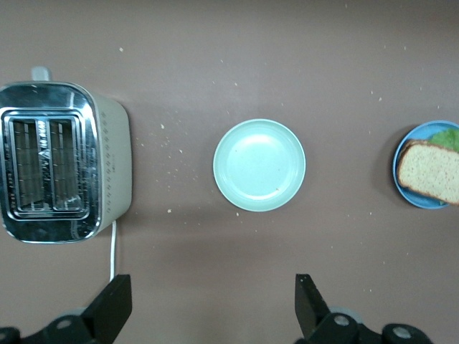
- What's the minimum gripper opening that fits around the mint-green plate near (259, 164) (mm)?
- 201 mm
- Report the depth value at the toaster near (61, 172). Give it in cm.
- 44.0 cm
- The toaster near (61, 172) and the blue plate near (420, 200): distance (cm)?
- 73.4 cm
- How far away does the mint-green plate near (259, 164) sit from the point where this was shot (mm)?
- 615 mm
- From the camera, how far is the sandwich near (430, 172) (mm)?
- 594 mm
